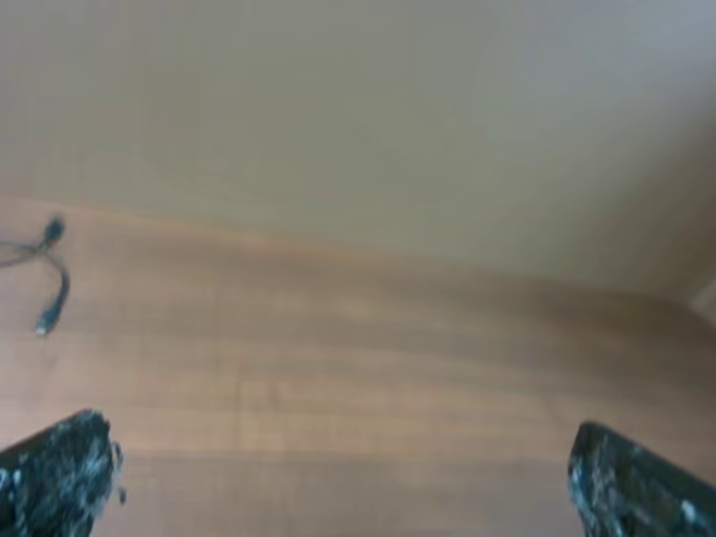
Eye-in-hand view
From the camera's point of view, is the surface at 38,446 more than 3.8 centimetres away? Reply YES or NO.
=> YES
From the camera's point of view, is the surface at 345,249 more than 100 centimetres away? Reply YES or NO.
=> NO
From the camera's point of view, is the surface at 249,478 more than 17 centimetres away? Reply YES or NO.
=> YES
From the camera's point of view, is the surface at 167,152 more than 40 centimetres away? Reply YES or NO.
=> YES
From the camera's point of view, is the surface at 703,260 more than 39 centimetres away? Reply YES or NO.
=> YES
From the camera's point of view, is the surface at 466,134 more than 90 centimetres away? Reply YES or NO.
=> NO
